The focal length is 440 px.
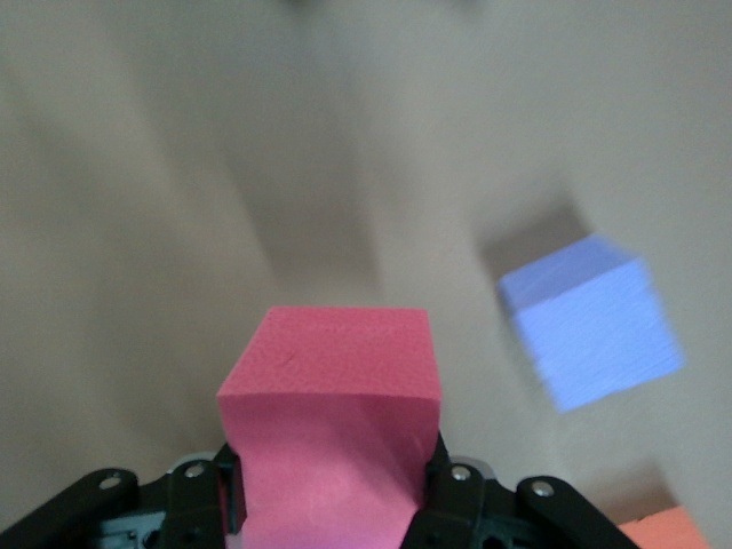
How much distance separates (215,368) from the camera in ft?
1.02

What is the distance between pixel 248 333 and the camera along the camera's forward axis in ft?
0.98

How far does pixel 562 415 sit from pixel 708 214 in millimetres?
143

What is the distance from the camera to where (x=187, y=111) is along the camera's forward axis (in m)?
0.27

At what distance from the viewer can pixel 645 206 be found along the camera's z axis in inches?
9.47

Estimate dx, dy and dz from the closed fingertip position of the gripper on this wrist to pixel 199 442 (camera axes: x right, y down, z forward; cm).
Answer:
(-11.7, 6.0, 16.6)

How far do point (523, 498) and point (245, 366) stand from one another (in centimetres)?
8.3

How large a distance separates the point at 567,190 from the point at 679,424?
163 mm

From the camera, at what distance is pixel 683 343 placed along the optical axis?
0.26 meters

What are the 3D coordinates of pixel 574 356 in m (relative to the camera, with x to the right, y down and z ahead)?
(0.096, 0.036, 0.206)

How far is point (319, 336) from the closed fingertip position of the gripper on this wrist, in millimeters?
47

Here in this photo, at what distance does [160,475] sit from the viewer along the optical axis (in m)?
0.34

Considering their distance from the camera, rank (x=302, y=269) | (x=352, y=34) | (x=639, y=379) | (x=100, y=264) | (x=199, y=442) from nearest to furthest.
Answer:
1. (x=639, y=379)
2. (x=352, y=34)
3. (x=302, y=269)
4. (x=100, y=264)
5. (x=199, y=442)

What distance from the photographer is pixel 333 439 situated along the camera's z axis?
124 mm

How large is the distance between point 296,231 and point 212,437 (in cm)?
17.2

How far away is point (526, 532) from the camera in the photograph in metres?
0.10

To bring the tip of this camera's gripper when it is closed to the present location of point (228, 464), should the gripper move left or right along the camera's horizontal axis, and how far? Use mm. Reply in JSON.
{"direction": "left", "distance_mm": 29}

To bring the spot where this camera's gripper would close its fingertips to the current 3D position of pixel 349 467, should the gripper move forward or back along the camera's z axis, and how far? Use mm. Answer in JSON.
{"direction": "back", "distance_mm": 37}

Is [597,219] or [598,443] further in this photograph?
[598,443]

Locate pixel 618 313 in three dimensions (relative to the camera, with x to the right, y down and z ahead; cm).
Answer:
(11.2, 1.6, 19.9)

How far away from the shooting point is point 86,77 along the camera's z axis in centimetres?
26.9

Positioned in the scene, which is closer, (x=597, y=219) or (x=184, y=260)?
(x=597, y=219)

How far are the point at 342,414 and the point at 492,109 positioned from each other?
190 millimetres

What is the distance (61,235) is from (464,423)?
30.2cm

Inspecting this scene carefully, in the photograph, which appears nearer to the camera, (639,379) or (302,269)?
(639,379)

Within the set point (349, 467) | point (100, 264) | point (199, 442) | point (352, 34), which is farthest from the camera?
point (199, 442)

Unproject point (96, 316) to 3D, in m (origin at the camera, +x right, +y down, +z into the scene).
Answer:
(-0.195, 0.026, 0.314)
